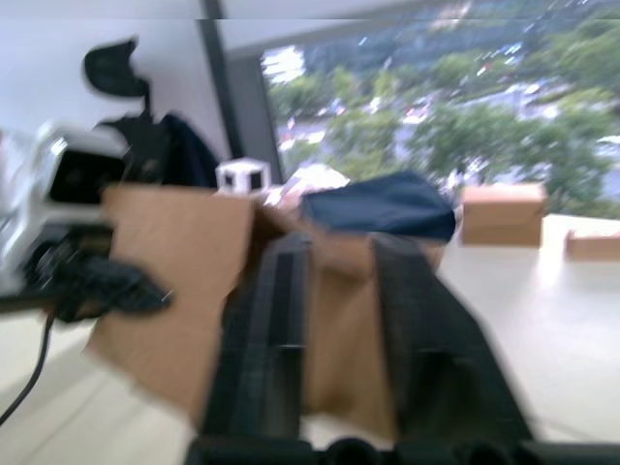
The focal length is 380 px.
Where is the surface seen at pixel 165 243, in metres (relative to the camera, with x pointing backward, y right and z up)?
(-0.178, -0.067, -0.006)

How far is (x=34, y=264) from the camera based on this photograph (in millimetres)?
203

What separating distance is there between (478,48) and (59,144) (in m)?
0.930

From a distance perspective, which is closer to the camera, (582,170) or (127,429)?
(127,429)

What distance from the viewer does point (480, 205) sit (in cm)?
52.9

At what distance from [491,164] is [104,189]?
0.999 m

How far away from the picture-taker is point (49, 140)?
0.208m

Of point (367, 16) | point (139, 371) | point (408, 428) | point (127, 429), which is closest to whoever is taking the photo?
point (408, 428)

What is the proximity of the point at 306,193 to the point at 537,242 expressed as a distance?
370 mm

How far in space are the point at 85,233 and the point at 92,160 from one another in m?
0.042

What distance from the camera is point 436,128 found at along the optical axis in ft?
3.303

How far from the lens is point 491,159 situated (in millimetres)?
994

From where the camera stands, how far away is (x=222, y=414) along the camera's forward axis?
0.064 metres

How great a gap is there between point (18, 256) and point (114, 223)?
0.050 m

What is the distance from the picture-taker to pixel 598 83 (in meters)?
0.822

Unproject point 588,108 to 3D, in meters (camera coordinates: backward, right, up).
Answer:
(-0.851, 0.638, 0.280)

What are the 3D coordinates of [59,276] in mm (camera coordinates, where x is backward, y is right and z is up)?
(-201, -133, -24)

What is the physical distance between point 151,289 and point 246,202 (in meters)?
0.065

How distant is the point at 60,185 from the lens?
20.6cm

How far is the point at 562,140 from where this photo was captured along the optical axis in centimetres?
90.2

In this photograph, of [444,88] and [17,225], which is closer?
[17,225]

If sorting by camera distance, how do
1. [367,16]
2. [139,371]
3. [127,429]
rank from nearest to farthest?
[139,371] → [127,429] → [367,16]

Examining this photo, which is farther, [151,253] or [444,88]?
[444,88]
